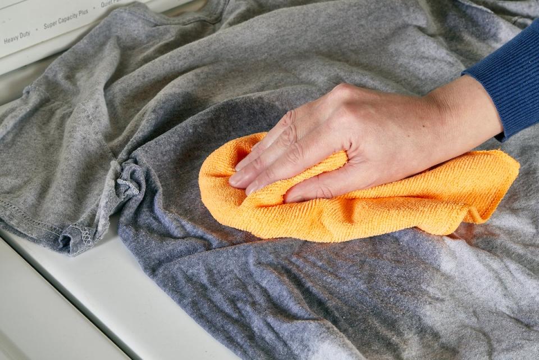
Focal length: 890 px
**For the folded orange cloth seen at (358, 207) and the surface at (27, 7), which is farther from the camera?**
The surface at (27, 7).

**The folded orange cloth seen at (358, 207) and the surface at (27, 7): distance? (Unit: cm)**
39.8 centimetres.

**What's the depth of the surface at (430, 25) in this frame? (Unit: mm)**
963 millimetres.

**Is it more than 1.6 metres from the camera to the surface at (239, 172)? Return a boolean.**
False

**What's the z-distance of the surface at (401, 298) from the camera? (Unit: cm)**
69.9 centimetres.

